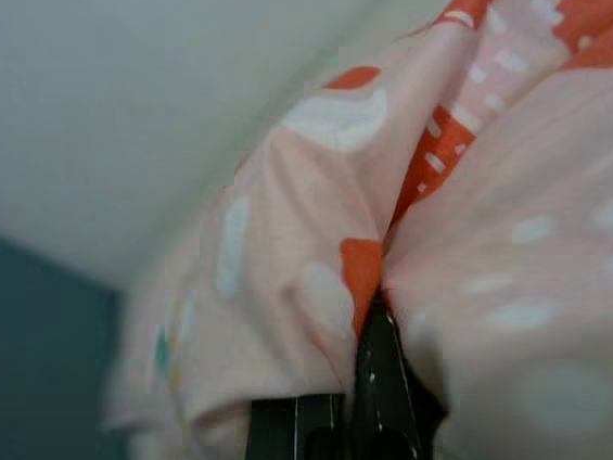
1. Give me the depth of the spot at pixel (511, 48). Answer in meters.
Looks like 0.126 meters.
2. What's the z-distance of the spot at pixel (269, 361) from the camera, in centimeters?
The camera is 7.0 centimeters from the spot at pixel (269, 361).
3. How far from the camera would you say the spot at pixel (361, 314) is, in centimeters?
The spot at pixel (361, 314) sits about 7.6 centimeters away.
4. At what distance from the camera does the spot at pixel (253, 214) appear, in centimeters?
Approximately 8.8 centimeters.
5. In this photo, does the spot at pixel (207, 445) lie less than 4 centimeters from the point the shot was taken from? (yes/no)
No
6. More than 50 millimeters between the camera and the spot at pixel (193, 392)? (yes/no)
Yes
